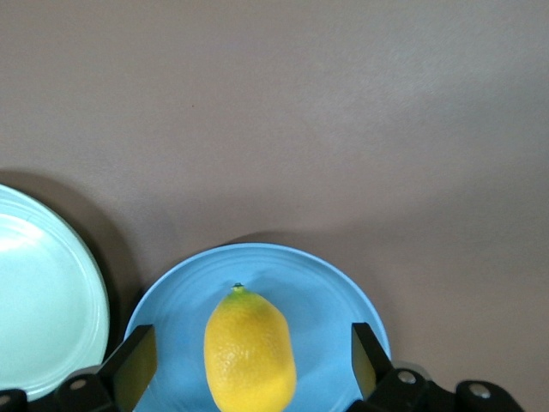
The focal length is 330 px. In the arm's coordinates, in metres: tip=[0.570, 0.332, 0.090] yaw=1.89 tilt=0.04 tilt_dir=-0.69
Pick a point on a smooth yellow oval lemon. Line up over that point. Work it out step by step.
Smooth yellow oval lemon: at (250, 352)
Going straight down, the gripper lands at: (263, 275)
Error right in the image ≈ -0.006 m
Error up in the image ≈ -0.030 m
Image right, in the arm's axes = (cos(yaw), sin(yaw)) = (cos(1.89), sin(1.89)) = (-0.314, 0.949)
Image up, in the arm's axes = (-sin(yaw), cos(yaw)) = (-0.949, -0.314)
Move = error right · image right + error up · image up = -0.006 · (-0.314, 0.949) + (-0.030) · (-0.949, -0.314) = (0.030, 0.004) m
New position = tip + move = (0.570, 0.332) + (0.030, 0.004) = (0.600, 0.336) m
Distance to move = √(0.030² + 0.004²) = 0.030 m
Lined up already (within 0.02 m)? 0.030 ≥ 0.02, so no
